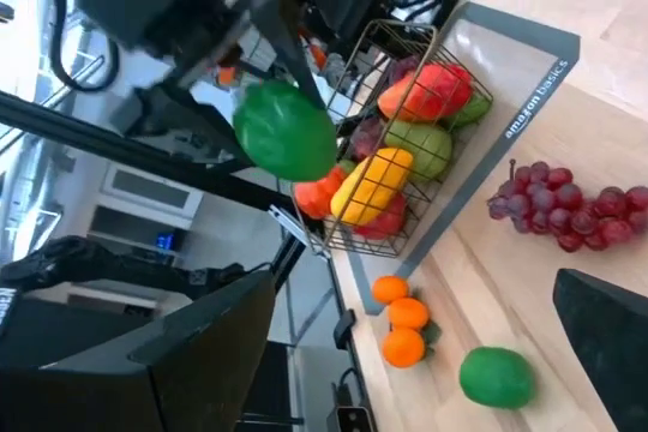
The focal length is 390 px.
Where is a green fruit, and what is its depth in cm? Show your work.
Position in the image: (496, 371)
Edges: (459, 373), (533, 382)
Span in pixels = √((533 − 459)² + (382 − 373)²) = 75 px
Actual span ≈ 5.8 cm
Distance = focal length × actual span / span in pixels = 390 × 5.8 / 75 = 30.2 cm
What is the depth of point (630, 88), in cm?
32.3
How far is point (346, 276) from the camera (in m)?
0.633
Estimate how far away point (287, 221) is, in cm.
72.5
